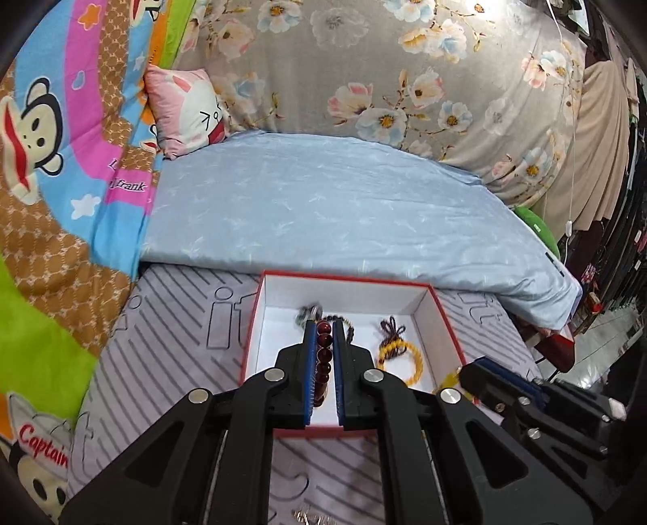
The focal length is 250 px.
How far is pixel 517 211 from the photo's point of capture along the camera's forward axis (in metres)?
0.899

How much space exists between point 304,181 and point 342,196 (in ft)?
0.364

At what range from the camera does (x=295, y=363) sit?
8.8 cm

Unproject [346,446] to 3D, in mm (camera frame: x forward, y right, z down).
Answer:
(199, 23, 185)

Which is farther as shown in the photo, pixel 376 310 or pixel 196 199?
pixel 196 199

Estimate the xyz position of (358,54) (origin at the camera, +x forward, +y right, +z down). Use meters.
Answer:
(0.697, 0.134, -0.793)

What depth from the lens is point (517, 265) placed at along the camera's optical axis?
19.28 inches

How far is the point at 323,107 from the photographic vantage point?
878mm

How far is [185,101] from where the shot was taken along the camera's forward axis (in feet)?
1.917

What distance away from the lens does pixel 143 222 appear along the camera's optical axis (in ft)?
1.159

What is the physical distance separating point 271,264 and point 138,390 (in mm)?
250

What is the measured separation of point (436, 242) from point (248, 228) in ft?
1.222

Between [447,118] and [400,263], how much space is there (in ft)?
2.945

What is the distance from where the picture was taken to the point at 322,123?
940 millimetres

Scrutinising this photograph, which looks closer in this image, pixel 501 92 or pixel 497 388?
pixel 497 388

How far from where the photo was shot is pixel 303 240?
405mm

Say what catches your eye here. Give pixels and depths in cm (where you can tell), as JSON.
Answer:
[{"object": "light blue pillow", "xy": [344, 214], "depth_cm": 49.9}, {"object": "red box", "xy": [255, 325], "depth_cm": 25.1}, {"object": "dark red bead bracelet", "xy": [324, 355]}, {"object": "pink cartoon cushion", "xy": [186, 109], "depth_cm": 60.2}]

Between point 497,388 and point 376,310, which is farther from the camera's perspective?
point 376,310
